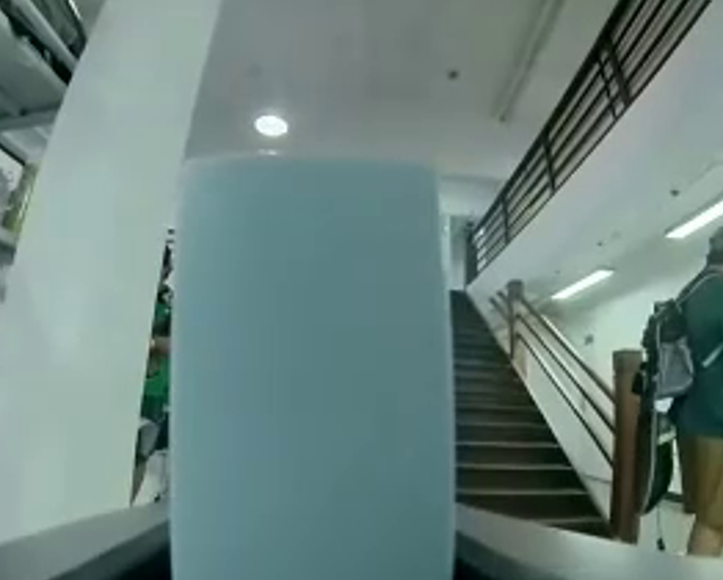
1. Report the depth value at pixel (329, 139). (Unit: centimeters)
Looks like 723.0 centimeters.
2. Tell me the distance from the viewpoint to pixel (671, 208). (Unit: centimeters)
It's about 333.8 centimeters away.
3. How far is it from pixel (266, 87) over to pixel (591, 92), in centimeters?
About 483.6 centimeters.
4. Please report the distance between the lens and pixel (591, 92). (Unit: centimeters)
Somewhere near 328.0 centimeters.
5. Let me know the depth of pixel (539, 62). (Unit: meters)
The camera is 5.880 meters from pixel (539, 62).
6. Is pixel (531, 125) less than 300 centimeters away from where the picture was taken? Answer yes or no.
no
